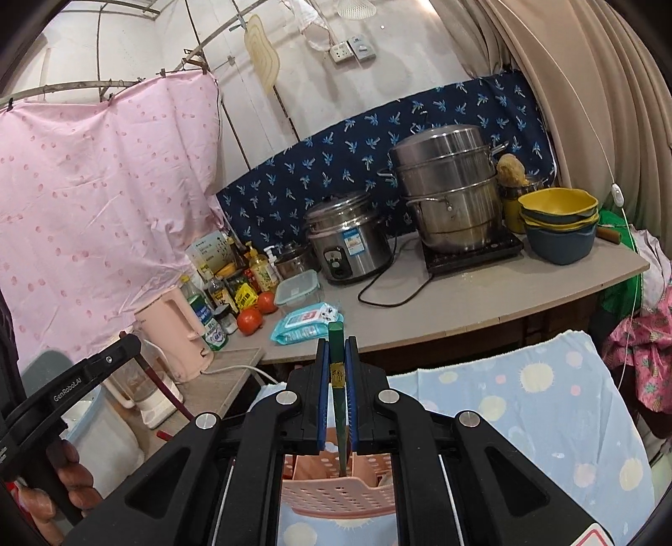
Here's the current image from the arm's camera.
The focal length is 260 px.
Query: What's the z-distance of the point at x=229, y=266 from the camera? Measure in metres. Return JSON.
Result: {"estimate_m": 1.056}
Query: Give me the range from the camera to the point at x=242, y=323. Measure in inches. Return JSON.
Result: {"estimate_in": 30.5}
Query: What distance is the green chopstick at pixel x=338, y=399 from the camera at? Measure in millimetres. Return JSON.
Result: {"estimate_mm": 121}
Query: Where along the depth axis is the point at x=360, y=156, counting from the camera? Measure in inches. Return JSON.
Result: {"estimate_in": 35.1}
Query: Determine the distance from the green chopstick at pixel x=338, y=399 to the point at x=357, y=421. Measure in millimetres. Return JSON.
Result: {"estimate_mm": 55}
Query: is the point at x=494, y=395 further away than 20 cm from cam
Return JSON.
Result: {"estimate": true}
